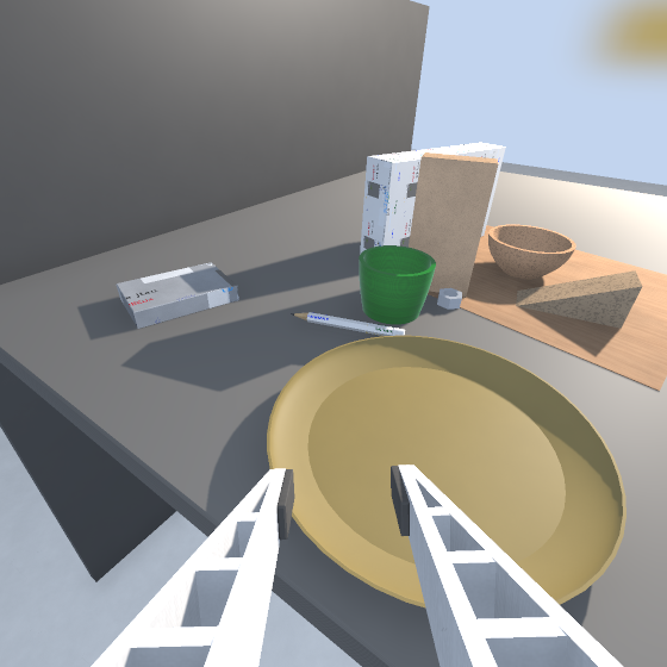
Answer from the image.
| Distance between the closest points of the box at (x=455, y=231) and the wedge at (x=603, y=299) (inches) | 2.3 inches |
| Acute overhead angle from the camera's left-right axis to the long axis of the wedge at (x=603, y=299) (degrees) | 24° |
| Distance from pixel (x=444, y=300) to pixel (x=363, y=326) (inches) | 4.4 inches |
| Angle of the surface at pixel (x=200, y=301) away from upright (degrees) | 1° |
